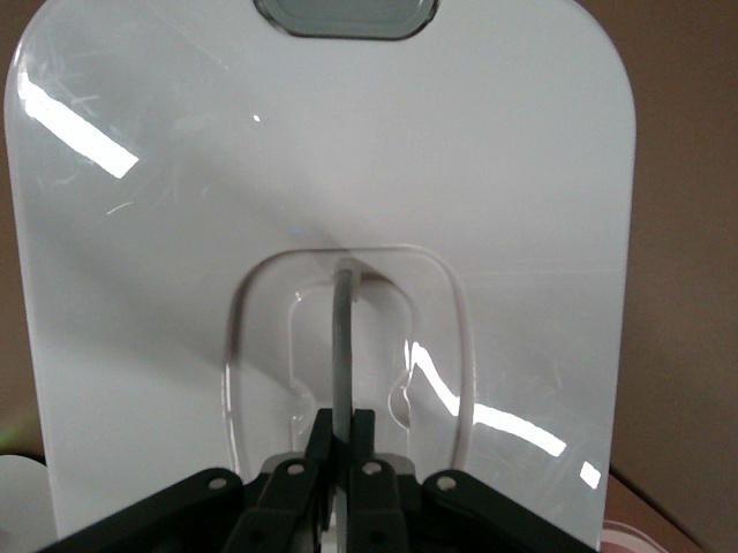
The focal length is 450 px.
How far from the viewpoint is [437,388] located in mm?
187

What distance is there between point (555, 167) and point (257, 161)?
111 mm

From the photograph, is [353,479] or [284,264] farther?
[284,264]

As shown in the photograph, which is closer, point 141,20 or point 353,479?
point 353,479

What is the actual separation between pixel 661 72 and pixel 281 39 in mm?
334

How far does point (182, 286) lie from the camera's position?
0.166 meters

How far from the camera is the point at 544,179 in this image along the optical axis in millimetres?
170

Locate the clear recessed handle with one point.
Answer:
[344, 334]

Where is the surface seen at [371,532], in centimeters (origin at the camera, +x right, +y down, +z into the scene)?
(0.0, 4.9, 8.7)

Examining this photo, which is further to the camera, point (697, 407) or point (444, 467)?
point (697, 407)

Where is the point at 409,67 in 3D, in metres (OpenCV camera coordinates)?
(0.013, -0.076, 0.157)

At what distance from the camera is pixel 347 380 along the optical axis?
0.153 m

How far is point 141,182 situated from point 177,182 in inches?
0.47

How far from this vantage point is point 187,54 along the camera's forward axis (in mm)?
150

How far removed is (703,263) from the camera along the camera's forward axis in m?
0.387

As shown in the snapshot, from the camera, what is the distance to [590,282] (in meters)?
0.179

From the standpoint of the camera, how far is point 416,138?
6.46 inches
